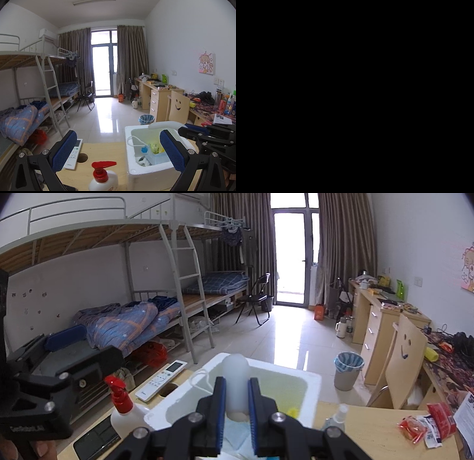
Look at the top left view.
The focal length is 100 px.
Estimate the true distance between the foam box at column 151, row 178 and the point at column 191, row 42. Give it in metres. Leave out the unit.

1.891

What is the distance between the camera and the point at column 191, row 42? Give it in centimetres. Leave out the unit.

116.1

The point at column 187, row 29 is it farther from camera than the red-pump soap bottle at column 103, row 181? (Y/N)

Y

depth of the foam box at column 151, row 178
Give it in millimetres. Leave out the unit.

144

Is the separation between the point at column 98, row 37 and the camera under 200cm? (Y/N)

N

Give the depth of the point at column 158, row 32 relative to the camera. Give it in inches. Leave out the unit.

89.6

